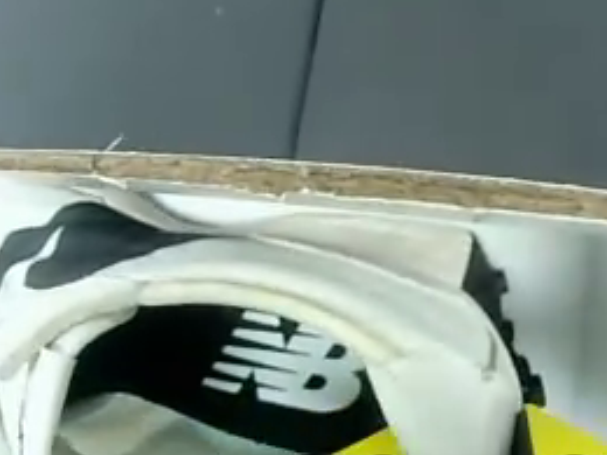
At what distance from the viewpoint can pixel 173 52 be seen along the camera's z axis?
209 mm

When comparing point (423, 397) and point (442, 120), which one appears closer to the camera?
point (423, 397)

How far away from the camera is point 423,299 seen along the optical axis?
9.3cm

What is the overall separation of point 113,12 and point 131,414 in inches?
7.19

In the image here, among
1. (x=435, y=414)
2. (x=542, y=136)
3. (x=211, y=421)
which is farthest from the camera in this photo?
(x=542, y=136)

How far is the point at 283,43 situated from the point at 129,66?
0.08 metres

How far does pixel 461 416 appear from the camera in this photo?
0.09 meters

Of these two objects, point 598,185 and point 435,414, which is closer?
point 435,414

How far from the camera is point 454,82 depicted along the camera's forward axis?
17.2 centimetres

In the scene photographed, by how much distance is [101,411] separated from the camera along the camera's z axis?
13.8cm

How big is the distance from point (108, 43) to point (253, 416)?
0.18 m

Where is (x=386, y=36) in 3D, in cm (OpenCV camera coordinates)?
(2.8, -7.4, 17.9)

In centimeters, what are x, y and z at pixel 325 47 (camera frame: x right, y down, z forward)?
(0.6, -7.0, 18.6)

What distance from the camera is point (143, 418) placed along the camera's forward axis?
141 mm

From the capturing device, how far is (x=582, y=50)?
0.512 feet

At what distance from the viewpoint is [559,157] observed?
0.16 metres

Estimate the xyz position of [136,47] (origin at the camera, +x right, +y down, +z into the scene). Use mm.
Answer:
(-85, -81, 216)

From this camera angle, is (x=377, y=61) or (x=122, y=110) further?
(x=122, y=110)

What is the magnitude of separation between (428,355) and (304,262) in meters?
0.03

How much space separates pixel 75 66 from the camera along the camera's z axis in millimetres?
229

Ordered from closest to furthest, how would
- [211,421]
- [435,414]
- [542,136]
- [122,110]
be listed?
[435,414], [211,421], [542,136], [122,110]

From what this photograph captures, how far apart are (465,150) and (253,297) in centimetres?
10.9

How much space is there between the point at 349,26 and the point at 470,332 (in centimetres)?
13.7
